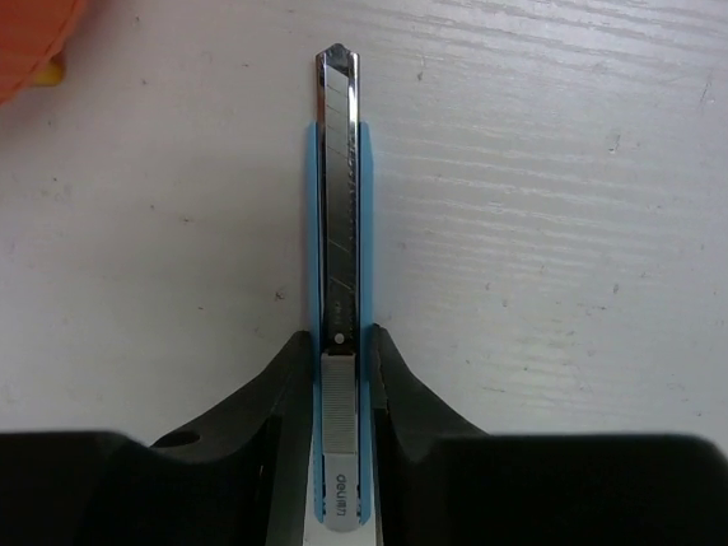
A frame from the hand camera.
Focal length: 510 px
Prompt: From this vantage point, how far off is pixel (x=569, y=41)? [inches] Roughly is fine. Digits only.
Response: 5

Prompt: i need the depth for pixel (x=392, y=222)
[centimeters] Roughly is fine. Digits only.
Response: 14

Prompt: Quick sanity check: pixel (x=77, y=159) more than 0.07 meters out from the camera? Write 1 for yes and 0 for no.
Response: 1

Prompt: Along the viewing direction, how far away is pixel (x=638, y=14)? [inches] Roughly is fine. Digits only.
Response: 5

